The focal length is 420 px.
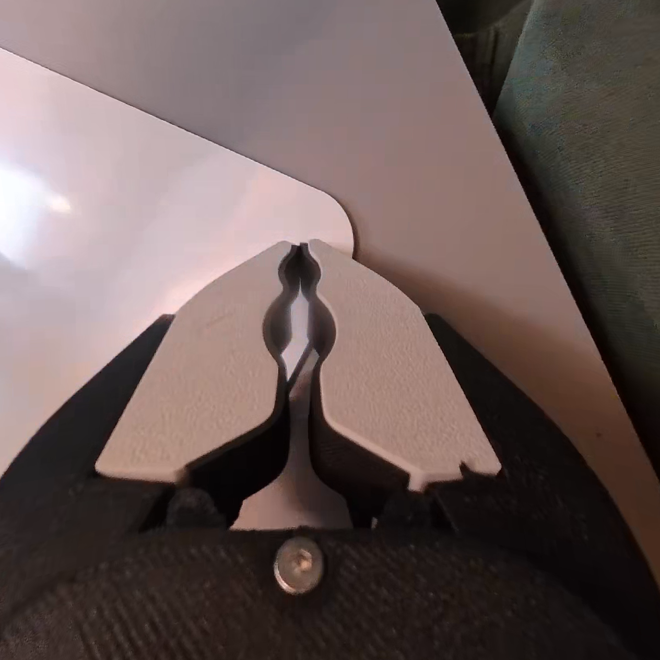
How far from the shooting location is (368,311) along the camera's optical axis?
0.098 metres

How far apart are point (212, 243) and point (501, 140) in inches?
4.33

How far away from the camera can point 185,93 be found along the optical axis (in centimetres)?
15.9

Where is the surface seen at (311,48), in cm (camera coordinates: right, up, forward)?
(-0.7, 11.0, 14.9)

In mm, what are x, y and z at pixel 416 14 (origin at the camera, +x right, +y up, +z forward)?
(32, 116, 141)

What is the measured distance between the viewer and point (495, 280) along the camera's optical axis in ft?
0.444

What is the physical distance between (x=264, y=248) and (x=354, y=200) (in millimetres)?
37

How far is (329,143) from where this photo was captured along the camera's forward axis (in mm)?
147

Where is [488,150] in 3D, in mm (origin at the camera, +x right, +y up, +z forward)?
(52, 61, 136)

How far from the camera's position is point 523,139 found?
0.134m

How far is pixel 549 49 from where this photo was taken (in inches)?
4.63

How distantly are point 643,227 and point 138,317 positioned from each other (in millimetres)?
163

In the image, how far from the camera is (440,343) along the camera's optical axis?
0.091m

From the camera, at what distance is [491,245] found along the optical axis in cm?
13.6

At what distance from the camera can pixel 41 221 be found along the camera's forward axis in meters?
0.171
